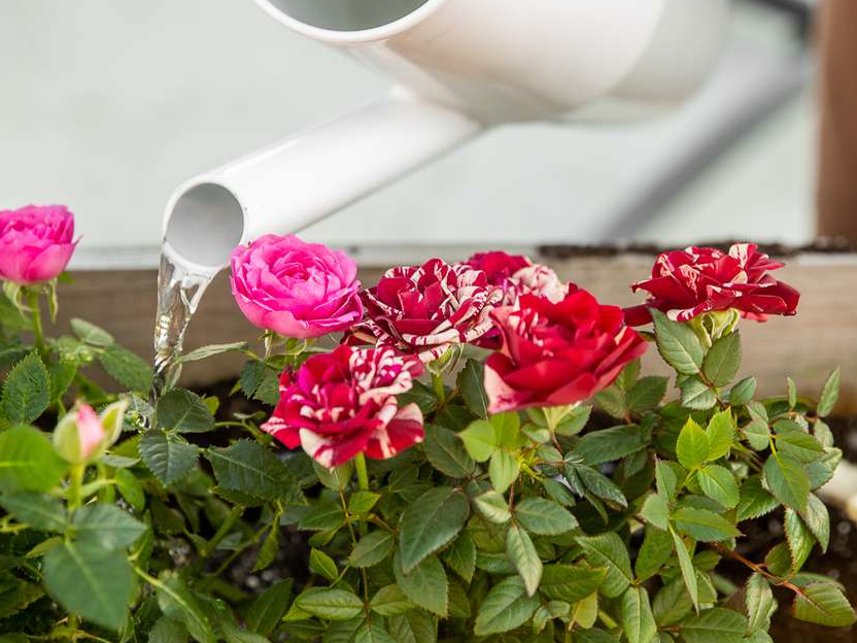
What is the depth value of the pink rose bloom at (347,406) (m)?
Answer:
0.623 metres
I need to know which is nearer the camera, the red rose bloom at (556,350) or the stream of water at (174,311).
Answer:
the red rose bloom
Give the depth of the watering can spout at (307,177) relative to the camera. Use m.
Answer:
0.699 metres
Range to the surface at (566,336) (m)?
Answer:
0.626 metres
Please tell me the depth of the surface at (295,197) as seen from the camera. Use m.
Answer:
0.693 metres
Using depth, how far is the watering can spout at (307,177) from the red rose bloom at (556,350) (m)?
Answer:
0.131 metres
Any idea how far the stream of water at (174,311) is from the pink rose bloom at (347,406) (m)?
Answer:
0.125 metres
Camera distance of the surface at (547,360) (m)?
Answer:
0.614 metres
